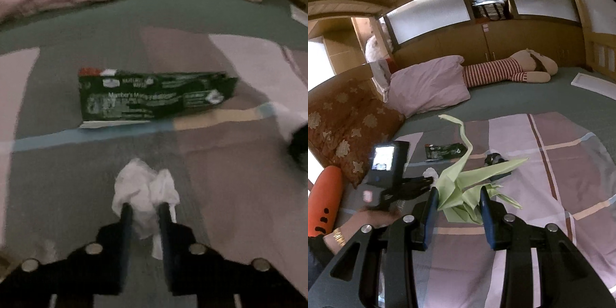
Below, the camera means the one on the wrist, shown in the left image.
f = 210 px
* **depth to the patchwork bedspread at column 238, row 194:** 15.8 cm
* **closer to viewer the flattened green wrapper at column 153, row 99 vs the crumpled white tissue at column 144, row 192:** the crumpled white tissue
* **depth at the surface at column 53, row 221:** 13.4 cm
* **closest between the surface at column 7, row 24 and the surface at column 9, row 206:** the surface at column 9, row 206
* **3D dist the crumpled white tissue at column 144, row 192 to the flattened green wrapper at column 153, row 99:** 8.5 cm
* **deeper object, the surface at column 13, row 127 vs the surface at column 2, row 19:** the surface at column 2, row 19
